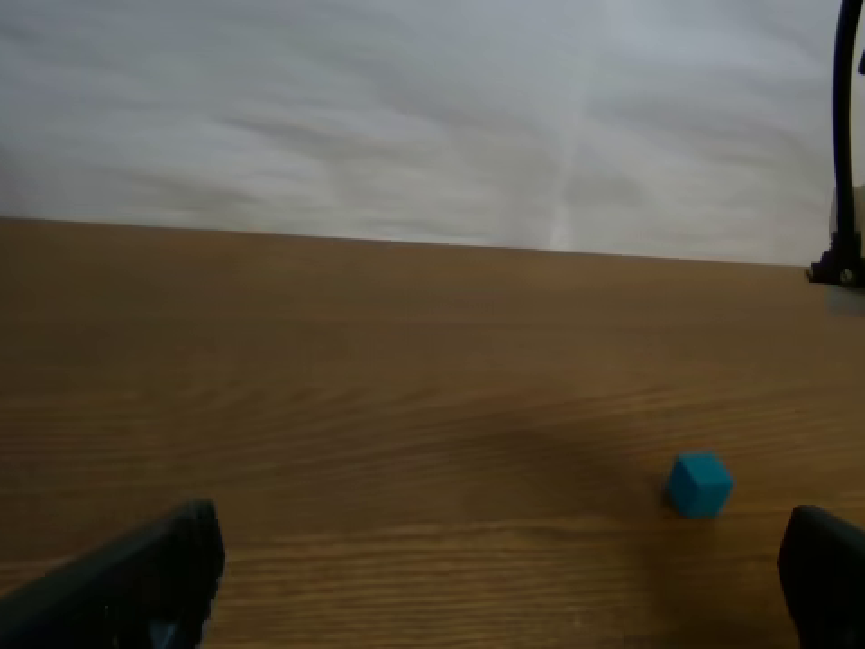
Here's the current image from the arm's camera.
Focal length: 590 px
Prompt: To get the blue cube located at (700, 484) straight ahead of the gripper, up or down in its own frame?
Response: Down.

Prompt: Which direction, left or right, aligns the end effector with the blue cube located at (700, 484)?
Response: right

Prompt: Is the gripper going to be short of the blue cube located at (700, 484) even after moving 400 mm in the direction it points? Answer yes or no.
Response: No.

